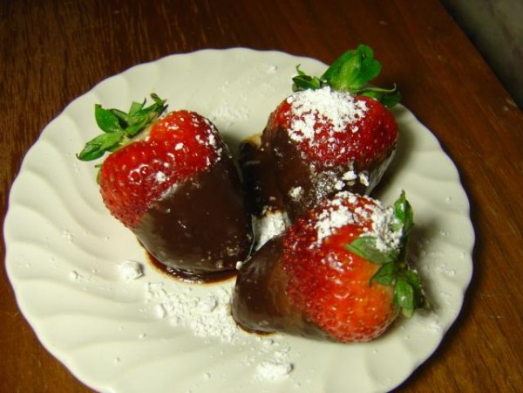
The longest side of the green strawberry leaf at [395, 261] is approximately three centimetres.
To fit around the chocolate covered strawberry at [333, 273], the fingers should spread four centimetres.
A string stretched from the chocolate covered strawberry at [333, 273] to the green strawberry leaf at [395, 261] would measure two centimetres.
